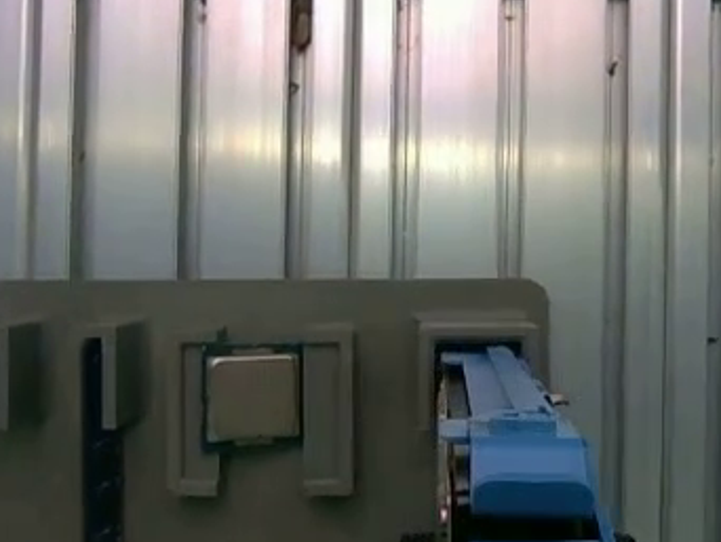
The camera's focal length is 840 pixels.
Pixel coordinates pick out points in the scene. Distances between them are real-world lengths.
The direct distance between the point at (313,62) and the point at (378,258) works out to 8 cm.
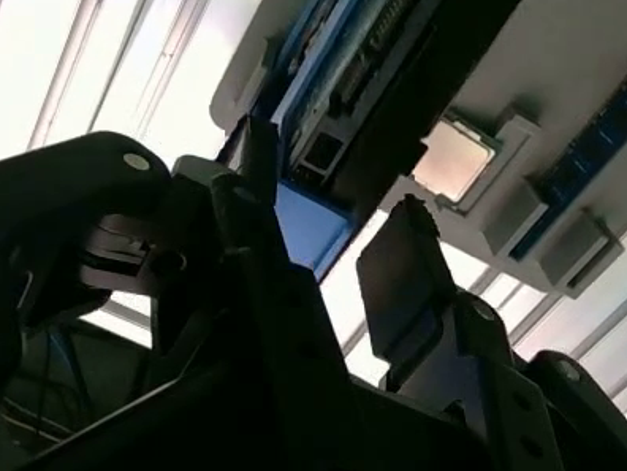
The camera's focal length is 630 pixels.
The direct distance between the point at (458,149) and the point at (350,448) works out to 23 cm.
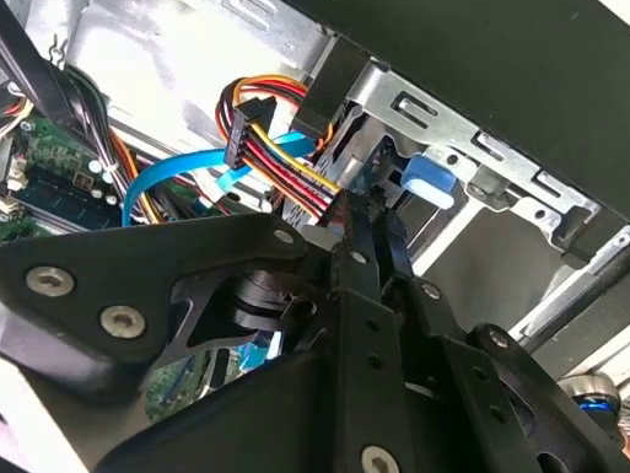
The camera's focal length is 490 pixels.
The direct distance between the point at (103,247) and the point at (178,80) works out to 23 cm.
